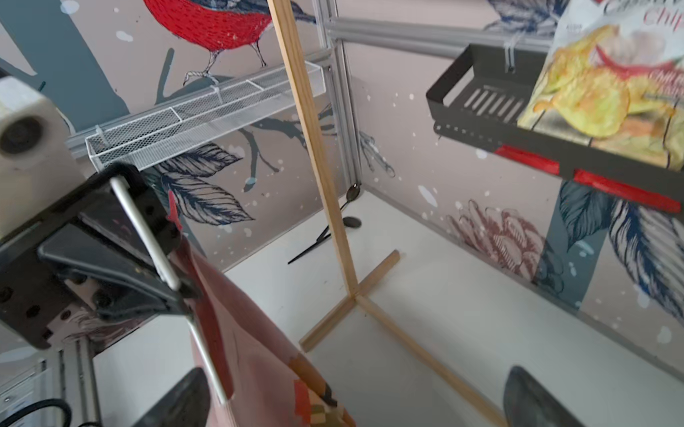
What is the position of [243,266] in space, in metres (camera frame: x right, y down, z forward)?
(-0.233, 0.116, 0.826)

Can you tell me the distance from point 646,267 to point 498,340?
0.816 ft

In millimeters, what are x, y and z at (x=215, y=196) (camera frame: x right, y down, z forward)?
(-295, -41, 803)

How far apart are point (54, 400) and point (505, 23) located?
0.883 m

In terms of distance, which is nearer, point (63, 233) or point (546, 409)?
point (546, 409)

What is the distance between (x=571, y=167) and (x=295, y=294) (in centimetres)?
55.5

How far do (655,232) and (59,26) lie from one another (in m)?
0.954

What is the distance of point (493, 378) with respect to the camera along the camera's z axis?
0.542m

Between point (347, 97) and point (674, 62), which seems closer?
point (674, 62)

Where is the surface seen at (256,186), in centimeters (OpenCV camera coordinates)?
(-21.5, -6.6, 85.9)

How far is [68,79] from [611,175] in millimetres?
778

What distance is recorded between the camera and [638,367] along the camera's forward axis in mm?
515

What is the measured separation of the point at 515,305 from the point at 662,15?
0.471 metres

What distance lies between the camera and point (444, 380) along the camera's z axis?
1.817 feet

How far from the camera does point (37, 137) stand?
0.161m

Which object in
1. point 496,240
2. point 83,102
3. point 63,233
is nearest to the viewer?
point 63,233

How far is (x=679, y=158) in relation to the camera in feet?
0.977

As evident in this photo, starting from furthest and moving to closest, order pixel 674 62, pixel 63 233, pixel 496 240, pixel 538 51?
pixel 496 240 > pixel 538 51 > pixel 674 62 > pixel 63 233

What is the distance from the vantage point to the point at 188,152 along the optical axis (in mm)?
730

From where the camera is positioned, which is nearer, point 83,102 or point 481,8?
point 481,8

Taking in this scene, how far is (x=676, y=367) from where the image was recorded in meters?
0.520

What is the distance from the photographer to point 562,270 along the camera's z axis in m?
0.624

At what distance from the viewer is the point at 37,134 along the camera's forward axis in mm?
160
